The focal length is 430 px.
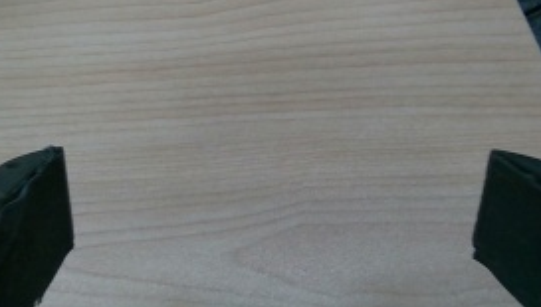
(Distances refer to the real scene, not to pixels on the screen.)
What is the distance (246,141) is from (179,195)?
0.101 feet

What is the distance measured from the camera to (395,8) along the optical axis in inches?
7.31

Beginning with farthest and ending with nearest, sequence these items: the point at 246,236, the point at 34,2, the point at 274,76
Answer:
the point at 34,2, the point at 274,76, the point at 246,236

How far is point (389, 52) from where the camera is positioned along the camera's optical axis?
174 millimetres

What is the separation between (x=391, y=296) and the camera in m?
0.131

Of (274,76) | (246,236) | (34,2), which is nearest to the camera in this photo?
(246,236)

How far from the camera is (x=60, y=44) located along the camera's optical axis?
0.182m

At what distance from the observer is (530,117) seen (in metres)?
0.158

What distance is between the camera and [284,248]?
138 mm

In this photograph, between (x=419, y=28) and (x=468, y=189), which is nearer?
(x=468, y=189)

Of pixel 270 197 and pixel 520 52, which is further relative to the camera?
pixel 520 52

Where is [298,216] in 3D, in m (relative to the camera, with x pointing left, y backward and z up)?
(-0.009, -0.143, -0.021)

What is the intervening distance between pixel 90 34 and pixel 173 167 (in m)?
0.080

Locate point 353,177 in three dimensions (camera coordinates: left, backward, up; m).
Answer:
(-0.028, -0.149, -0.008)

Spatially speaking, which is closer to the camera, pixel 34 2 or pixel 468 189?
pixel 468 189

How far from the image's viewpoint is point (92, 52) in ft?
0.587

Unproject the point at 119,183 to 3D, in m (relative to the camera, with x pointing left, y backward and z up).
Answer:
(0.054, -0.150, -0.011)

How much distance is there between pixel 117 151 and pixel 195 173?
3.1cm

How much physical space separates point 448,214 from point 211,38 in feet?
0.371

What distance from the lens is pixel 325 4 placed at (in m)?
0.188

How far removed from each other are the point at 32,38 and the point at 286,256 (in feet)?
0.486

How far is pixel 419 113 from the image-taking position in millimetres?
161

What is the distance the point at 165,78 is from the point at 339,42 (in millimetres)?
73
